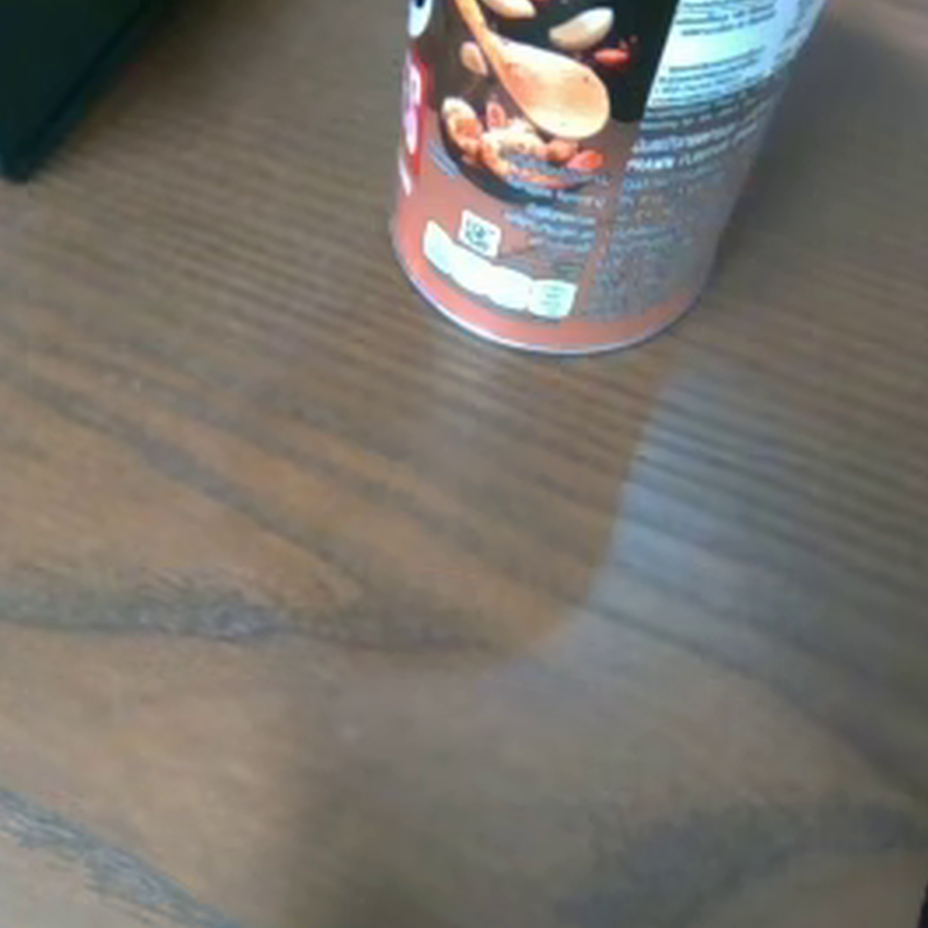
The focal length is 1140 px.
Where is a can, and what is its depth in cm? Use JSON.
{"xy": [618, 12], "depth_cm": 15.4}
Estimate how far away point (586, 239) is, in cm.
19.4
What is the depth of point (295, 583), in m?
0.201
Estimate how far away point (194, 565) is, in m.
0.202
